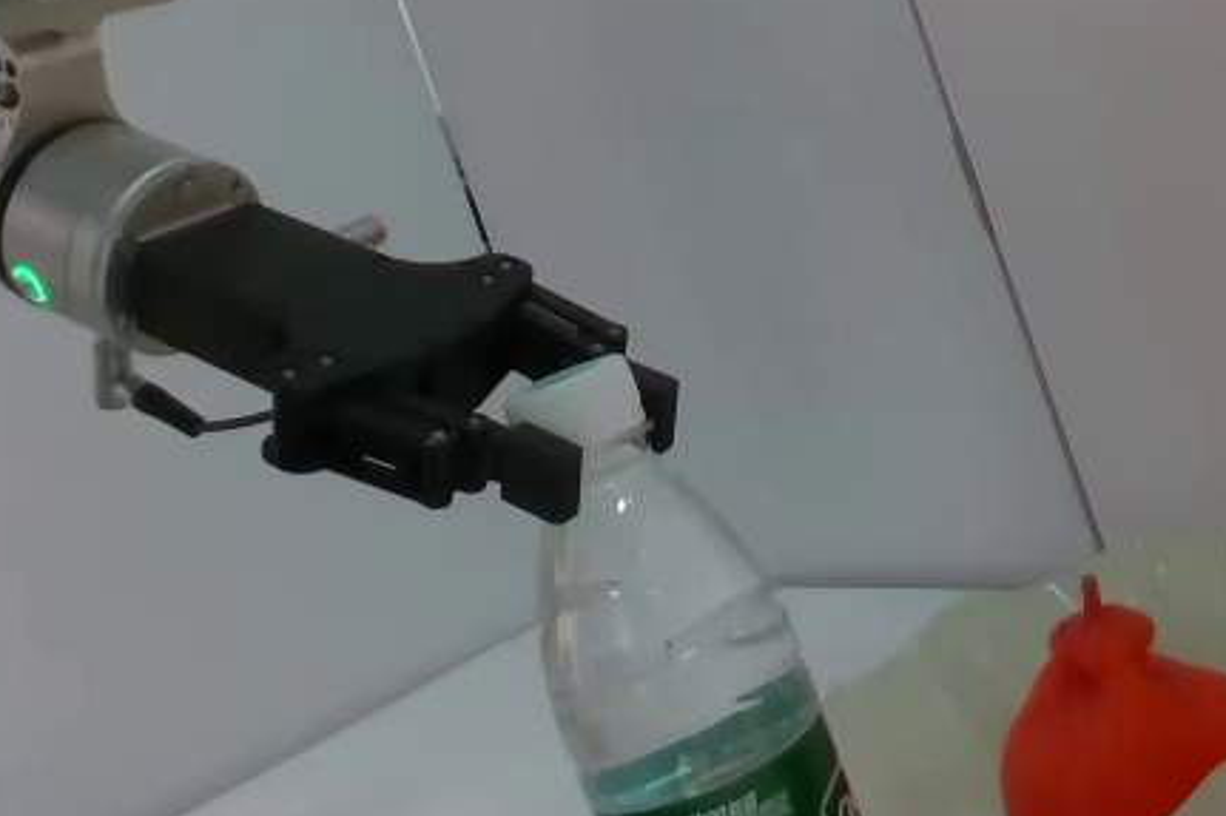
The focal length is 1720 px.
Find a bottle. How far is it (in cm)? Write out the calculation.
Location: (681, 689)
Opposite edges: (547, 672), (770, 586)
Span in pixels = sqrt((770 - 547)**2 + (672 - 586)**2) = 239 px
Actual span ~ 5.8 cm
Distance from the camera = focal length * actual span / span in pixels = 1720 * 5.8 / 239 = 41.7 cm
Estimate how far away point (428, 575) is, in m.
1.008
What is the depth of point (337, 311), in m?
0.433
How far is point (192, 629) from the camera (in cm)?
92.7
